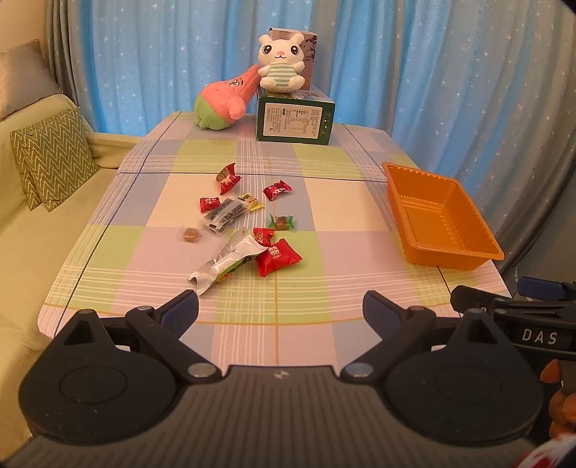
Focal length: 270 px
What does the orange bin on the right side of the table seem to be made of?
Smooth plastic
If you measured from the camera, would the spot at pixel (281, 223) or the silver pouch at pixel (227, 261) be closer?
the silver pouch
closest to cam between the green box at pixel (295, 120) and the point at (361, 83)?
the green box at pixel (295, 120)
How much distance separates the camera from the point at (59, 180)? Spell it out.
eight hundred eighty-nine millimetres
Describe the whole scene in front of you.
You are facing a table with a checked cloth, where a loose group of small, colourful wrapped packets lies near the middle and an orange bin sits on the right. At the far end there are a dark green box and some plush toys in front of blue and grey curtains. A beige sofa with cushions is on the left, and your black gripper fingers are in the foreground.
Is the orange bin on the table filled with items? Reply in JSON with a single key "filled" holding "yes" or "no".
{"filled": "no"}
